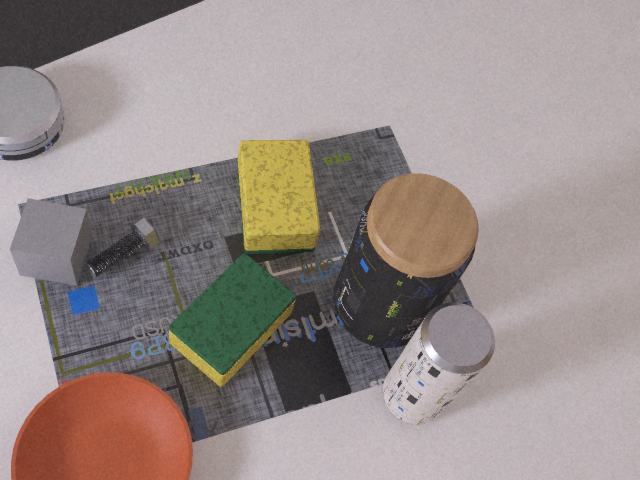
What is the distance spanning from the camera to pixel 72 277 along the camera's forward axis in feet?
2.230

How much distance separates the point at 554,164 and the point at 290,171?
0.277 metres

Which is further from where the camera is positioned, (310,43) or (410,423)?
(310,43)

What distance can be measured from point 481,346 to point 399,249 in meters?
0.087

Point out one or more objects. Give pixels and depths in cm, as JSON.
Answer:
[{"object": "sponge", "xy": [231, 319], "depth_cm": 66.1}, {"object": "block", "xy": [51, 241], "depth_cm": 65.7}]

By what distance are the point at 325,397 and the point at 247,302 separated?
0.331 feet

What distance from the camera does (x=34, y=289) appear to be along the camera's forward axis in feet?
2.252

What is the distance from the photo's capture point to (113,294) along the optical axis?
69.4 cm

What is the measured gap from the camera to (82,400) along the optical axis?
0.637m

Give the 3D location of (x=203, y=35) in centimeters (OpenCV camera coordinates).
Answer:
(-11.8, -20.7, 83.9)

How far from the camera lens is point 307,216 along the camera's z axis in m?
0.713

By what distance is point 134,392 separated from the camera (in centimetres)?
64.2

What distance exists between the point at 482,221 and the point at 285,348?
0.229 m

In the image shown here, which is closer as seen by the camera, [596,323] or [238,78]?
[596,323]

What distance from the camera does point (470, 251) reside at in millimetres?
590

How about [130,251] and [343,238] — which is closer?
[130,251]

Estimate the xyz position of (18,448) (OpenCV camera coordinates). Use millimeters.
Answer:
(-219, 151, 602)

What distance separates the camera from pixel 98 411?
64.1cm
